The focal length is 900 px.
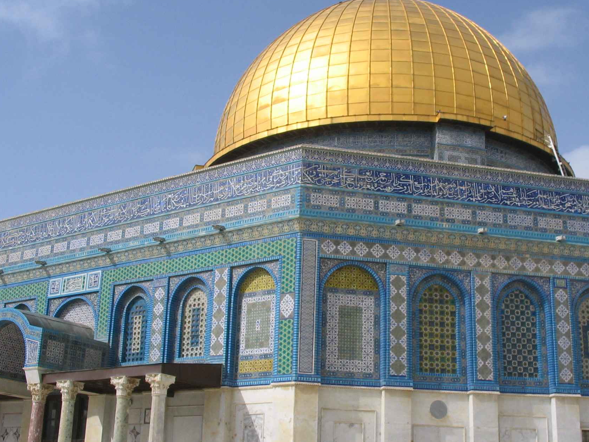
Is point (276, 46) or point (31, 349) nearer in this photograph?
point (31, 349)

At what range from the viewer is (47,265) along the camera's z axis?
19490mm

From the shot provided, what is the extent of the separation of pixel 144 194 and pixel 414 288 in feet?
19.6

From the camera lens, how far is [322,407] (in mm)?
14797

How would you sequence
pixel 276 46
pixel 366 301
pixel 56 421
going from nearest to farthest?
1. pixel 366 301
2. pixel 56 421
3. pixel 276 46

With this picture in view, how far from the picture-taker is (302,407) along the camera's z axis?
1462cm

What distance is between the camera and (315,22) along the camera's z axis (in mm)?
22377

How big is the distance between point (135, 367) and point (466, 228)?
639 cm

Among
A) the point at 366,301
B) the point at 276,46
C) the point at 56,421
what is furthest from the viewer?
the point at 276,46

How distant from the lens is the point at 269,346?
1550cm

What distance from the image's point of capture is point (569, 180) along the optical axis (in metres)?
17.2

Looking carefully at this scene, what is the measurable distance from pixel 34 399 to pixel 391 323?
678 cm

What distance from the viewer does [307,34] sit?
21910 millimetres

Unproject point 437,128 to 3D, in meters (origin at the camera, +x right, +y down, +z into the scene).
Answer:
(3.11, -2.01, 19.41)

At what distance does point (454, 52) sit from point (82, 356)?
35.4ft

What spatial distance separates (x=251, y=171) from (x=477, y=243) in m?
4.37

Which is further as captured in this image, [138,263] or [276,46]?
[276,46]

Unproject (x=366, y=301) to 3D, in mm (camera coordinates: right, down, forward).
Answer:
(1267, 1409, 15617)

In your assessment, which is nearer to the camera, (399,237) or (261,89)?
(399,237)

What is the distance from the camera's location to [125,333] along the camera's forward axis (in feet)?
58.7

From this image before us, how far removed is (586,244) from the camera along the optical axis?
16.8 m

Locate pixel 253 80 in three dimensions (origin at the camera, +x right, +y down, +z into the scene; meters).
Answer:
(-1.01, -3.46, 22.15)

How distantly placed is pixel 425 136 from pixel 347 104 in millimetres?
1864
